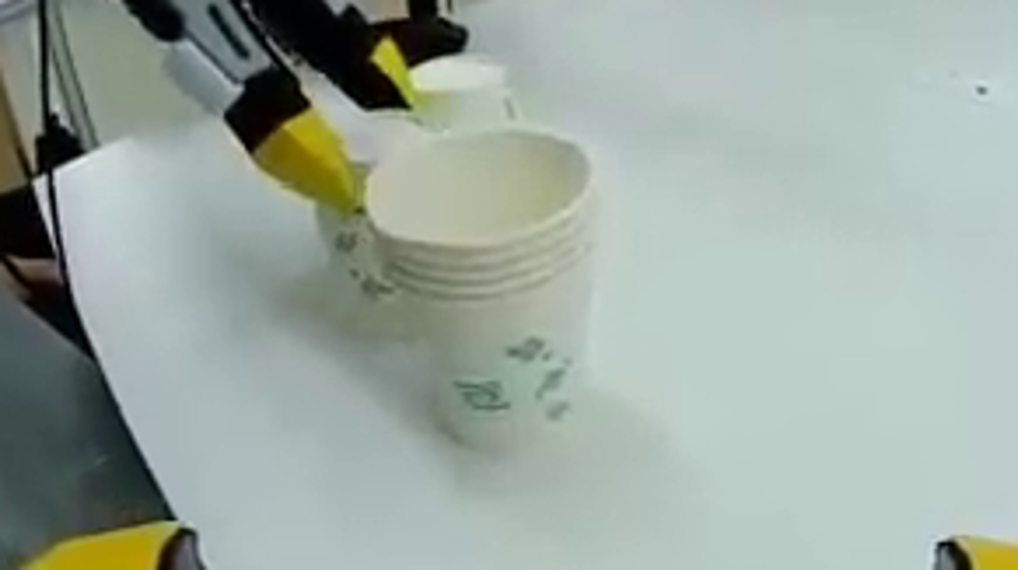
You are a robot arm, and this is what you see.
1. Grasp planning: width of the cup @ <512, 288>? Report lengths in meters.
I'd put it at 0.063 m.
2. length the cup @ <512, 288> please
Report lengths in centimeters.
Around 11.6 cm, longest side.
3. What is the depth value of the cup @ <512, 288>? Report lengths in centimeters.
Close to 22.9 cm.
